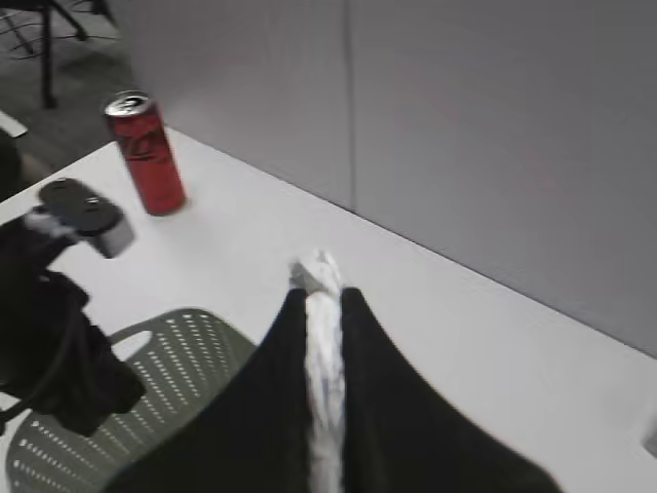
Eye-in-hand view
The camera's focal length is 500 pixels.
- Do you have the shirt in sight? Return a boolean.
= False
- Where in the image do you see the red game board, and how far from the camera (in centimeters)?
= Not in this picture.
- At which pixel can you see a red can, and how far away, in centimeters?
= <147, 153>, 56.1 centimeters
